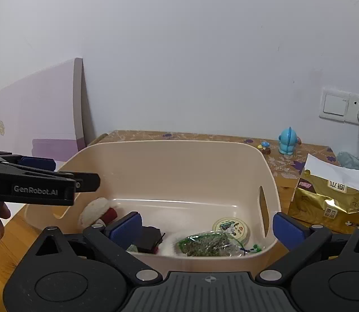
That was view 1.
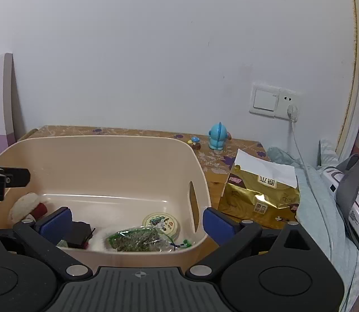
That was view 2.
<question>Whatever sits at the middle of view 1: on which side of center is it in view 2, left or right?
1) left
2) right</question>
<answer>1) left</answer>
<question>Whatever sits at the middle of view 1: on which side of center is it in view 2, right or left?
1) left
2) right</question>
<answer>1) left</answer>
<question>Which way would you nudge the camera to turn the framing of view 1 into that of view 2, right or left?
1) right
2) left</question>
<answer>1) right</answer>
